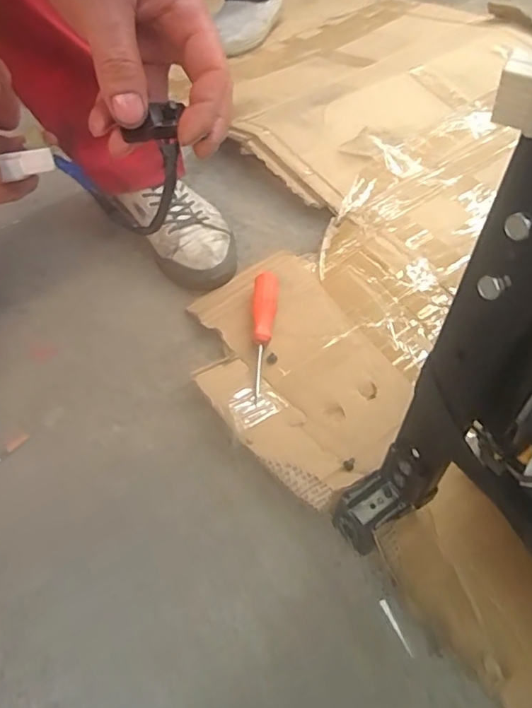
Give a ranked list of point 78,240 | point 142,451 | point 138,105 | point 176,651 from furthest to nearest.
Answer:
point 78,240
point 142,451
point 176,651
point 138,105

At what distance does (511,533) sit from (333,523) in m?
0.158

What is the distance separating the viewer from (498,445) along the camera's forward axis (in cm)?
43.5

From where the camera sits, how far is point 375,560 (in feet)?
1.618

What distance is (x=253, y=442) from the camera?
541 mm

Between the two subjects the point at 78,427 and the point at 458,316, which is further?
the point at 78,427

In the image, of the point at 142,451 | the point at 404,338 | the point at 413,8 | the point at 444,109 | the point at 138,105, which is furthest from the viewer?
the point at 413,8

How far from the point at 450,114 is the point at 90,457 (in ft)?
2.566

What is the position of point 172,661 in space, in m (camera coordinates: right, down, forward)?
(-0.076, 0.248, 0.448)

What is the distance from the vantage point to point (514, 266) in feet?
0.974

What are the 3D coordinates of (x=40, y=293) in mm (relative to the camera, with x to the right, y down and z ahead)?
(-283, -76, 680)

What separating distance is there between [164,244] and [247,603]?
0.429 meters

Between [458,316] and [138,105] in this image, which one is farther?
[458,316]

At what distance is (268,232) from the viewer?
77.2cm

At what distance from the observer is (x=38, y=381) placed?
602mm

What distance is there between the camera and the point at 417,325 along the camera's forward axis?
0.636 m

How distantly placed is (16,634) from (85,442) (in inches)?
6.92

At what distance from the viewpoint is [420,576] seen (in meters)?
0.457

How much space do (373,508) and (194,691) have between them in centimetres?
20.2

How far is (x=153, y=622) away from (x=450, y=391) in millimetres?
310

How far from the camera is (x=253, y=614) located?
0.471 meters

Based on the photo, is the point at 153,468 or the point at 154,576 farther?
the point at 153,468

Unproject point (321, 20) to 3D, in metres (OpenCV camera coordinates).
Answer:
(0.123, -0.743, 1.187)
